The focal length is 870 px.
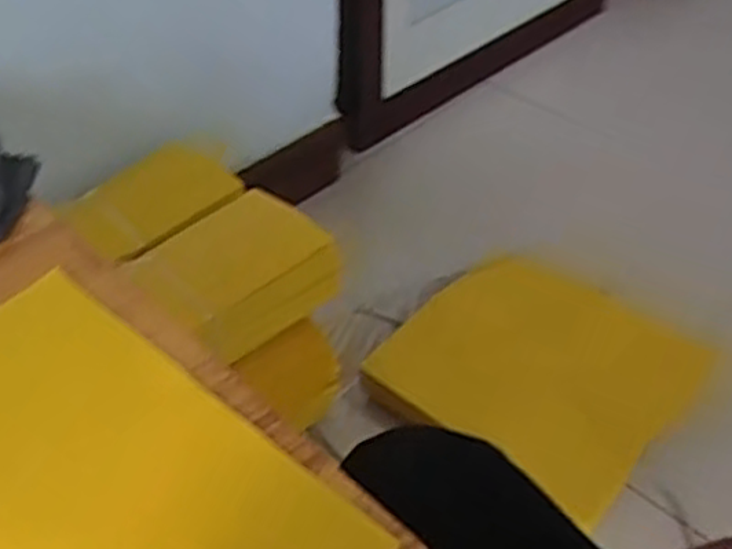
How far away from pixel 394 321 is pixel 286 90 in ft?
1.292

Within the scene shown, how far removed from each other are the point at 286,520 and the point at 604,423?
670 mm

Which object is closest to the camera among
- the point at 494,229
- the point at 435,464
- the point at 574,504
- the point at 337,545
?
the point at 337,545

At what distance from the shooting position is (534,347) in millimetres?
1070

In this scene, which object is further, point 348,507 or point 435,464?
point 435,464

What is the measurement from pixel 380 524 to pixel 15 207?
1.183 ft

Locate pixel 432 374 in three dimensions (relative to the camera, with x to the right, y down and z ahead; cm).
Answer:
(7.8, 11.9, 104.0)

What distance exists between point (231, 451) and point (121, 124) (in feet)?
3.325

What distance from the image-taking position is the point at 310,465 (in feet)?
1.569

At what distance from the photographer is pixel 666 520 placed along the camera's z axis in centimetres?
98.1

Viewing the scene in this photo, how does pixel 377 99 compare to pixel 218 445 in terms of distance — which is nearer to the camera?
pixel 218 445

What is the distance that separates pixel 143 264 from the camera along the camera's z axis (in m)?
0.864

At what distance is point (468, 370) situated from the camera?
3.434ft

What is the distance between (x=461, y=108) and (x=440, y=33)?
0.151 m

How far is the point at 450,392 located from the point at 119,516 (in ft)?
2.081

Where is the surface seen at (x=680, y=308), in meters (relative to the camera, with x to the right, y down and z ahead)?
(0.554, 0.061, 1.590)

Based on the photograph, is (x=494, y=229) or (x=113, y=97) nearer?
(x=113, y=97)

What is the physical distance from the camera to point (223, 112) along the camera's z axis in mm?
1346

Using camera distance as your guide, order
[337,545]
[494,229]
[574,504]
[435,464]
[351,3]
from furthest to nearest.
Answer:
1. [494,229]
2. [351,3]
3. [574,504]
4. [435,464]
5. [337,545]

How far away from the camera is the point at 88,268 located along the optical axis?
0.582 m

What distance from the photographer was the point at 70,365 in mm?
504

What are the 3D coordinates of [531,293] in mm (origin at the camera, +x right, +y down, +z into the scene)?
(206, 24, 1107)

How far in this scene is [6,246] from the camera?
1.915 ft
